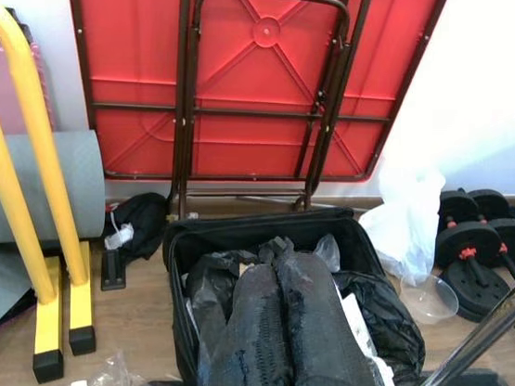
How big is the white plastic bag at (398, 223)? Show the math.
Physical span ≈ 34.1 cm
Edge pixels: (392, 273), (406, 168)
Span in the image = sqrt((406 - 392)^2 + (273 - 168)^2) = 106 px
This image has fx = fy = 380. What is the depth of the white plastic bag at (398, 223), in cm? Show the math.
Distance from the camera = focal length * physical span / span in the image = 380 * 34.1 / 106 = 122.2 cm
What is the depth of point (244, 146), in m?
1.078
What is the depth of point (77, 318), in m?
0.881
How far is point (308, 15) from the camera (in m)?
0.891
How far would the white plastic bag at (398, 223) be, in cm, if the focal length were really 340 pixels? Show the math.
Distance from the camera = focal length * physical span / span in the image = 340 * 34.1 / 106 = 109.4 cm
